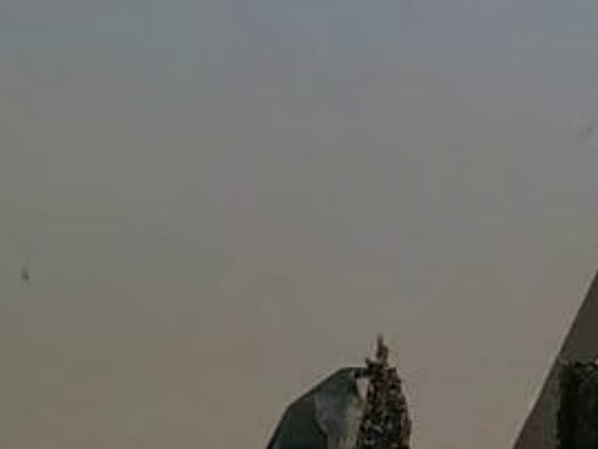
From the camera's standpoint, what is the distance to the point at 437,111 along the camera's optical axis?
0.933ft

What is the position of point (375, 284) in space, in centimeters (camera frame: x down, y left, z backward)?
(2.2, -2.8, -31.7)

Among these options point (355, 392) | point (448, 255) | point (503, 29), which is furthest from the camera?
point (448, 255)

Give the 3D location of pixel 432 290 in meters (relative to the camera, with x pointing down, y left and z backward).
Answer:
(0.025, -0.049, -0.319)

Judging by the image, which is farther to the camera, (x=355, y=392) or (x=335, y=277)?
(x=335, y=277)

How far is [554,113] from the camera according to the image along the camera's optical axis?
286 millimetres

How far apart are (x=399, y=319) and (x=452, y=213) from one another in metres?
0.048

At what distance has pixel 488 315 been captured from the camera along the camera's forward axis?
0.326 m

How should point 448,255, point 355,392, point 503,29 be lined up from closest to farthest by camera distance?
1. point 355,392
2. point 503,29
3. point 448,255

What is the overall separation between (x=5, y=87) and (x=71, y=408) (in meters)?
0.126

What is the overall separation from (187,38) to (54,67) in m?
0.040

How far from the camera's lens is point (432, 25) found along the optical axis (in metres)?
0.270

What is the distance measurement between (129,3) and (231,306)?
0.110 metres

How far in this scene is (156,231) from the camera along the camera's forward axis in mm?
303

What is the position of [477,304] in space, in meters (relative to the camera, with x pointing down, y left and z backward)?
(0.030, -0.067, -0.324)

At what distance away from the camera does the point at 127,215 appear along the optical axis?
299 millimetres

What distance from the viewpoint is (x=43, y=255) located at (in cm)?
30.6

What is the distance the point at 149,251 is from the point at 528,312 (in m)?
0.140

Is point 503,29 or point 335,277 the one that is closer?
point 503,29

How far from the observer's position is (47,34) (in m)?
0.268

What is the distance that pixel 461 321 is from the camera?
1.075 feet

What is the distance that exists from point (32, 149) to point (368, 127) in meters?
0.105
